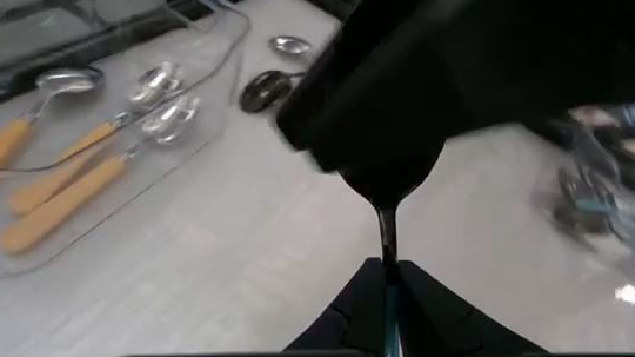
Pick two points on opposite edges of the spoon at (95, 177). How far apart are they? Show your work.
True size ~ 20.7 cm
Edge pixels: (2, 248), (199, 100)
Size in pixels = sqrt((199 - 2)**2 + (248 - 100)**2) = 246 px
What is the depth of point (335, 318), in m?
0.071
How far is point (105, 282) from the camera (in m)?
0.272
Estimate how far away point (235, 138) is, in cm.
38.6
